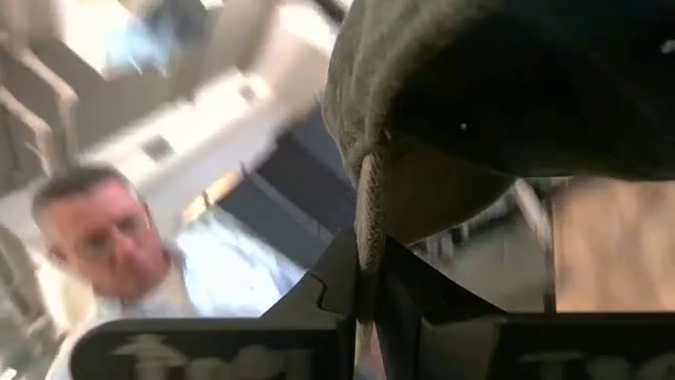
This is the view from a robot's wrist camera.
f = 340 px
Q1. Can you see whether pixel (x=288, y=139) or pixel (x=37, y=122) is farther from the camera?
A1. pixel (x=288, y=139)

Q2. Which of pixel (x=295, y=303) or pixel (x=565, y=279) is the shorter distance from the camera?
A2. pixel (x=295, y=303)

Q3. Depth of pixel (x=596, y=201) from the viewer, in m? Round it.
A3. 0.6 m

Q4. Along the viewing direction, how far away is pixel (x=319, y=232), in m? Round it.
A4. 2.9 m

